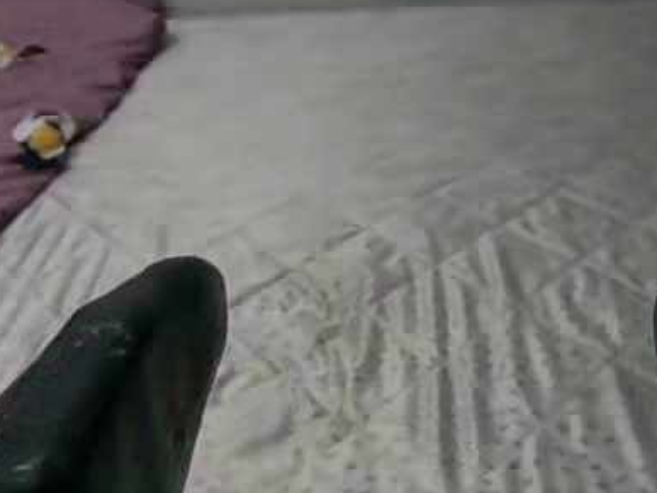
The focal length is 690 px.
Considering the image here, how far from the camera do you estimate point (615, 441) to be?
0.464 meters

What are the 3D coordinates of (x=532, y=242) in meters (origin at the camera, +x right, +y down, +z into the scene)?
(0.197, -0.004, 0.656)

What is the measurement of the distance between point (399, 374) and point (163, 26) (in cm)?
84.9

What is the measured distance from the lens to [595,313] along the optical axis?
568 mm

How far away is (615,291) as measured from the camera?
23.10 inches

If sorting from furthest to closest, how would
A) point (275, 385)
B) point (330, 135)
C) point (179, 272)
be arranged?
point (330, 135) → point (275, 385) → point (179, 272)

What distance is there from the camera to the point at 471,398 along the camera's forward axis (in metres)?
0.512

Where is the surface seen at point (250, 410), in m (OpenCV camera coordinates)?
(-0.058, 0.124, 0.533)

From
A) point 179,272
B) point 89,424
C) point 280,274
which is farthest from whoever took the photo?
point 280,274

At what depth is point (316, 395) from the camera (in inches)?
21.12

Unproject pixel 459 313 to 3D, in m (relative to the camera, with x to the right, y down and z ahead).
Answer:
(0.112, 0.058, 0.589)

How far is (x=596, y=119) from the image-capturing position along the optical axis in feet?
2.753

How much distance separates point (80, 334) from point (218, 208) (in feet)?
2.297

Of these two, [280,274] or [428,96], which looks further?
[428,96]

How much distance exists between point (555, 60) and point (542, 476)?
71.3cm

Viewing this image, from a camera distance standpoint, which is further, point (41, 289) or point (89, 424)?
point (41, 289)

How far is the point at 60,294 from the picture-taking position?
26.73 inches

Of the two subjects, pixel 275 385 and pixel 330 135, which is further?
pixel 330 135

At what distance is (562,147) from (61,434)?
0.801 m

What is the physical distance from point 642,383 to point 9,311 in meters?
0.556

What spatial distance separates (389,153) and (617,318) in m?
0.354

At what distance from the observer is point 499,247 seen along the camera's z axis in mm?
654

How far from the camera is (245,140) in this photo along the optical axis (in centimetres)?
88.5
